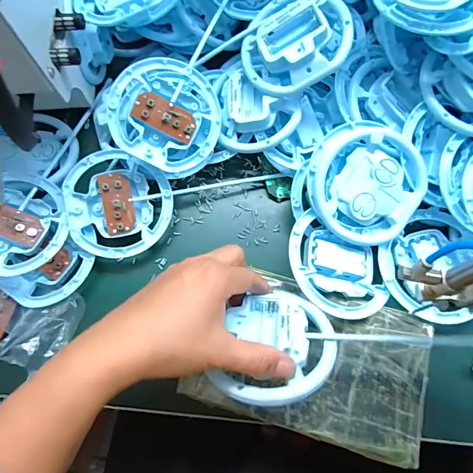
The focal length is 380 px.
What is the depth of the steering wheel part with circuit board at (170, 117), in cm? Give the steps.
Edges: (169, 58), (169, 177)
Real size: about 11.6 cm
Apparent size = 177 - 58 = 119 px
Depth = focal length * real size / apparent size = 380 * 11.6 / 119 = 37.0 cm
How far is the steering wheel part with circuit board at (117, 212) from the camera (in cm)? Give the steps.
Edges: (64, 205), (173, 205)
Real size: about 11.0 cm
Apparent size = 173 - 64 = 109 px
Depth = focal length * real size / apparent size = 380 * 11.0 / 109 = 38.3 cm
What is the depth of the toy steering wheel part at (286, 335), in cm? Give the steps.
Edges: (206, 373), (331, 372)
Real size: about 9.2 cm
Apparent size = sqrt((331 - 206)^2 + (373 - 372)^2) = 125 px
Depth = focal length * real size / apparent size = 380 * 9.2 / 125 = 28.0 cm
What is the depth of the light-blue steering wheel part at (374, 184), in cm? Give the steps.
Edges: (366, 122), (366, 247)
Real size: about 11.5 cm
Apparent size = 247 - 122 = 125 px
Depth = focal length * real size / apparent size = 380 * 11.5 / 125 = 35.0 cm
